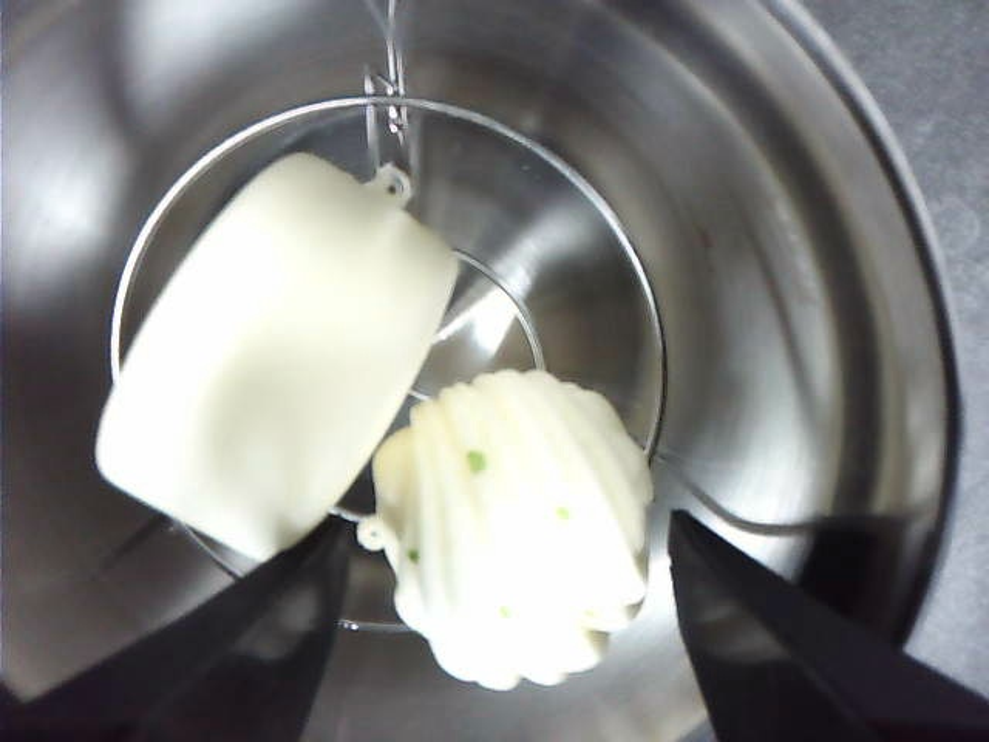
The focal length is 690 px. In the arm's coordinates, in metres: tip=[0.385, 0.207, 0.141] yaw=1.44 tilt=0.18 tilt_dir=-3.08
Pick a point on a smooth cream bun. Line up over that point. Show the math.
Smooth cream bun: pixel (271, 394)
Spot straight below the gripper: (512, 536)
Gap right in the picture: about -0.035 m
Gap up in the picture: about 0.030 m
Picture right, in the arm's axes = (cos(yaw), sin(yaw)) = (cos(1.44), sin(1.44)) = (0.130, 0.991)
Picture up, in the arm's axes = (-sin(yaw), cos(yaw)) = (-0.991, 0.130)
Move = gap right * picture right + gap up * picture up = -0.035 * (0.130, 0.991) + 0.030 * (-0.991, 0.130) = (-0.034, -0.031) m
New position = tip + move = (0.385, 0.207) + (-0.034, -0.031) = (0.351, 0.176) m
Length of the move = sqrt((-0.034)^2 + (-0.031)^2) = 0.046 m
Lined up to begin with (within 0.02 m)? 0.046 >= 0.02, so no
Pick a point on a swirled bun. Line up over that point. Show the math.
Swirled bun: pixel (519, 526)
Spot straight below the gripper: (512, 536)
Gap right in the picture: about 0.001 m
Gap up in the picture: about 0.006 m
Picture right, in the arm's axes = (cos(yaw), sin(yaw)) = (cos(1.44), sin(1.44)) = (0.130, 0.991)
Picture up, in the arm's axes = (-sin(yaw), cos(yaw)) = (-0.991, 0.130)
Move = gap right * picture right + gap up * picture up = 0.001 * (0.130, 0.991) + 0.006 * (-0.991, 0.130) = (-0.006, 0.002) m
New position = tip + move = (0.385, 0.207) + (-0.006, 0.002) = (0.379, 0.209) m
Length of the move = sqrt((-0.006)^2 + 0.002^2) = 0.006 m
Lined up to begin with (within 0.02 m)? 0.006 < 0.02, so yes
